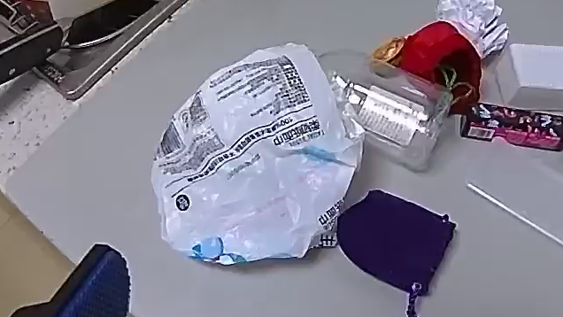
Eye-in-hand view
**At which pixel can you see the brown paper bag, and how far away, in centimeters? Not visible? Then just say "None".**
None

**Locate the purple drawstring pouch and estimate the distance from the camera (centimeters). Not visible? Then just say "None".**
[397, 241], 34 centimetres

